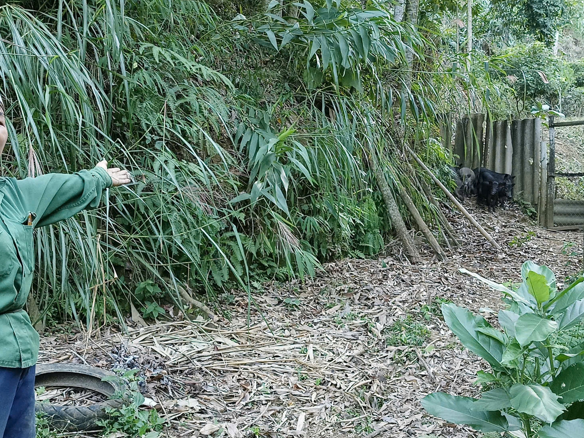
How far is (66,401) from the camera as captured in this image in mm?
2826

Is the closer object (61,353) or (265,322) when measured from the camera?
(61,353)

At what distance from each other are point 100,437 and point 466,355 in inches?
85.6

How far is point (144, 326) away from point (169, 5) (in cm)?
220

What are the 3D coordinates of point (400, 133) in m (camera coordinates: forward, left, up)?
(6.55, -1.09, 0.85)

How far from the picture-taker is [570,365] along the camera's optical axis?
1.95 metres

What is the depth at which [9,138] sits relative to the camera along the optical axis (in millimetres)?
3397

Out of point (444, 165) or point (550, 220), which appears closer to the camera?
point (444, 165)

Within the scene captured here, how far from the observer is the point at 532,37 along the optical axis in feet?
59.2

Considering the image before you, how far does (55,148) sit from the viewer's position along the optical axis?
365cm

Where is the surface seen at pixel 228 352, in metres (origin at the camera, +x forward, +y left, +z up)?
(3.55, 0.36, -0.76)

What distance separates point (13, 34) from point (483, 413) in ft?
10.7

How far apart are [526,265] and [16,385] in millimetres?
1504

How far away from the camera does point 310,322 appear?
4138 millimetres

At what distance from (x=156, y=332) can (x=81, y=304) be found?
46 centimetres

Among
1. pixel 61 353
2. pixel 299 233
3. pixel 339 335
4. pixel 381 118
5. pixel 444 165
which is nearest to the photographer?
pixel 61 353

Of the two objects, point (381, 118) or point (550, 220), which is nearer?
point (381, 118)

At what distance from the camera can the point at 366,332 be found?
13.2 ft

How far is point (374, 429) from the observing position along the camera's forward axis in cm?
297

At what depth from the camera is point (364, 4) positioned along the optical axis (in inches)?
250

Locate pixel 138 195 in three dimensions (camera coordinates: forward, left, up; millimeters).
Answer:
(3948, 962, 141)

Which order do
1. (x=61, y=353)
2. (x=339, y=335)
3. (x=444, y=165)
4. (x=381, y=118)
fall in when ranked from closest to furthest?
(x=61, y=353) < (x=339, y=335) < (x=381, y=118) < (x=444, y=165)

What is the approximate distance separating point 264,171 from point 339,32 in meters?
1.46
